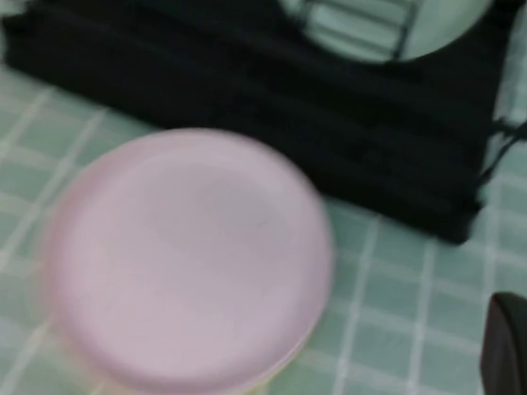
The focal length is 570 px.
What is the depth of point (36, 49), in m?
0.474
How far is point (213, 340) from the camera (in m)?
0.374
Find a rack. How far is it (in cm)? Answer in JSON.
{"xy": [147, 30], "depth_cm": 52.0}
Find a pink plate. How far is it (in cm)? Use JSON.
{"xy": [187, 252], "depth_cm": 40.6}
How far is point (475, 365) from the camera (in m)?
0.409
